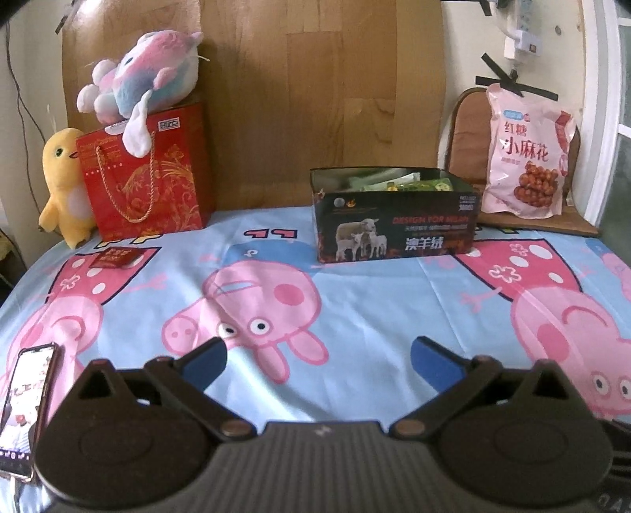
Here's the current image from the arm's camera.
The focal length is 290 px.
pixel of the black open-top box	(394, 225)
the pastel plush toy seen at (146, 83)-point (424, 414) closer to camera	point (424, 414)
red gift bag position in the image	(146, 177)
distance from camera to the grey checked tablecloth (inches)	Not in frame.
